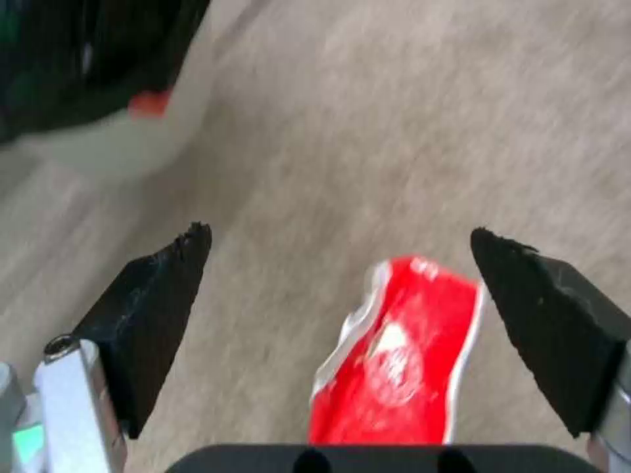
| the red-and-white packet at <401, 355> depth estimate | 8.9 inches |
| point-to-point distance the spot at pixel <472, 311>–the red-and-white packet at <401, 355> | 2.5 inches |
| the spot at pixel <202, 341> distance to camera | 12.0 inches |
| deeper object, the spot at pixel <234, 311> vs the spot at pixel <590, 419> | the spot at pixel <234, 311> |
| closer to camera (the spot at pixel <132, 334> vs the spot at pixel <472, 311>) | the spot at pixel <132, 334> |
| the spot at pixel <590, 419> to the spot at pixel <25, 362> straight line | 18.3 inches |
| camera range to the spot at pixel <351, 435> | 8.2 inches |
